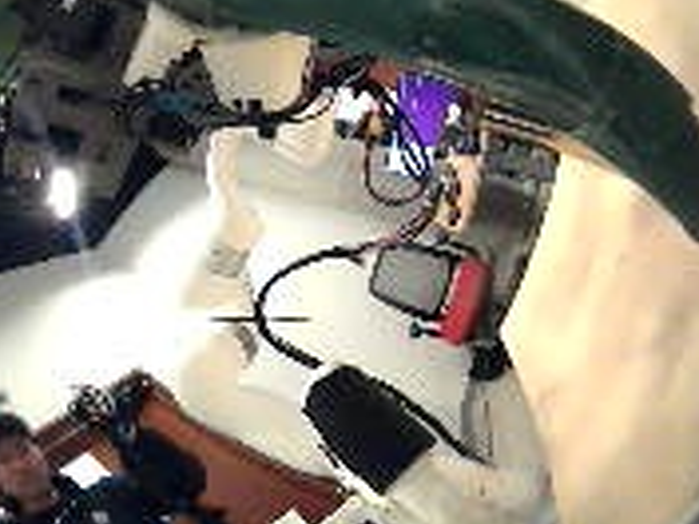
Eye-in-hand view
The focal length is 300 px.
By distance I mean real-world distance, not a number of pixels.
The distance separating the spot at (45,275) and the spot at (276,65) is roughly 3.1 meters.
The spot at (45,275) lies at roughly 1.8 meters from the camera.
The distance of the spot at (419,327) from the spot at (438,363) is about 0.6 meters.
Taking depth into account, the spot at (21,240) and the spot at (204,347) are 3.2 meters apart.
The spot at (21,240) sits 1.8 meters from the camera.
